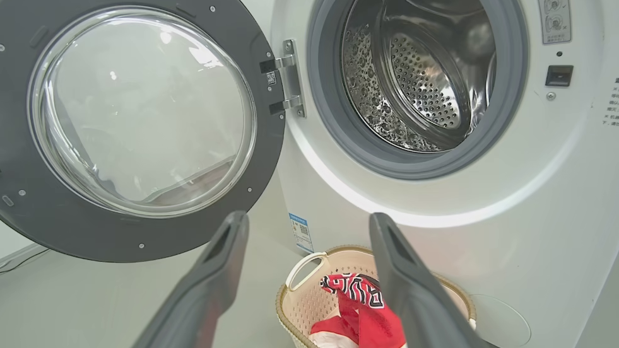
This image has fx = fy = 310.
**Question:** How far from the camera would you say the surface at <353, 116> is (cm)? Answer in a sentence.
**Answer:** Relative to the camera, the surface at <353, 116> sits at a depth of 54.5 centimetres.

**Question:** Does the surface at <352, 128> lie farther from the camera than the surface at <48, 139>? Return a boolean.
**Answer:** True

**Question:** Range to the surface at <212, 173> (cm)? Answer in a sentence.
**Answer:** The surface at <212, 173> sits 47.1 centimetres from the camera.

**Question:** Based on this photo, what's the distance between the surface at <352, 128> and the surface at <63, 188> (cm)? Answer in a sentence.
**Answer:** Measured in 3D, the distance from the surface at <352, 128> to the surface at <63, 188> is 42.3 centimetres.

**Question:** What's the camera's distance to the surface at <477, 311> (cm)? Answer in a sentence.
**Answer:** From the viewpoint of this photo, the surface at <477, 311> is 47.6 centimetres away.

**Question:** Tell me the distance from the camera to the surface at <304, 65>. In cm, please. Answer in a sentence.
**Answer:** The surface at <304, 65> sits 52.6 centimetres from the camera.

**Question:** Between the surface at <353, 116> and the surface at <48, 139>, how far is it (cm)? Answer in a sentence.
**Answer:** A string stretched from the surface at <48, 139> to the surface at <353, 116> would measure 43.0 centimetres.

